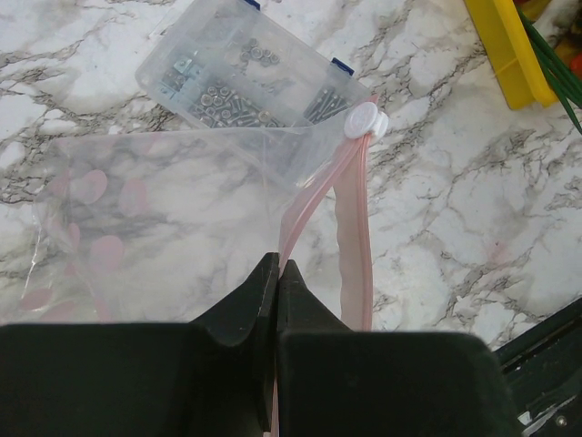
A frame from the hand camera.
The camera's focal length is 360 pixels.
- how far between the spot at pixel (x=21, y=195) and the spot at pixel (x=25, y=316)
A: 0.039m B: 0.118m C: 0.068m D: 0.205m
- B
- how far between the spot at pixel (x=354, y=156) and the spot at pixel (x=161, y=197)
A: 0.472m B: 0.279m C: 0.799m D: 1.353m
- B
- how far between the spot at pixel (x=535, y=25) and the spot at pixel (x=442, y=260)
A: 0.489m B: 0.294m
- B
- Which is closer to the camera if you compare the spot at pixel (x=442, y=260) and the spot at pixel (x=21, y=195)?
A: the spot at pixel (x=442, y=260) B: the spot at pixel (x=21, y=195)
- B
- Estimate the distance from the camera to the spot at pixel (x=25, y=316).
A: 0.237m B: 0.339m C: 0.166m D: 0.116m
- B
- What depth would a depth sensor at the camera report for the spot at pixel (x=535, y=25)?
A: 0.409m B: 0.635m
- A
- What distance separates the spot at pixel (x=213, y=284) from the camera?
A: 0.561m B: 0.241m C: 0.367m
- C
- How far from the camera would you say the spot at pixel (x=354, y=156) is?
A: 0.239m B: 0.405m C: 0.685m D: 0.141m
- D
